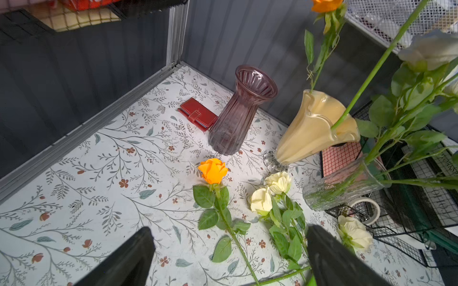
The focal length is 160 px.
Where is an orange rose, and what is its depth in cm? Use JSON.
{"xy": [213, 169], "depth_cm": 37.0}
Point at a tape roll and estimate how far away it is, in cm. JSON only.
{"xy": [377, 207], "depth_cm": 47.2}
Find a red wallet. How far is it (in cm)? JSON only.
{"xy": [196, 112], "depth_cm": 48.1}
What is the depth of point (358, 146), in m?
0.59
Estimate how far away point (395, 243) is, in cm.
52.3
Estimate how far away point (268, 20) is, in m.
0.49
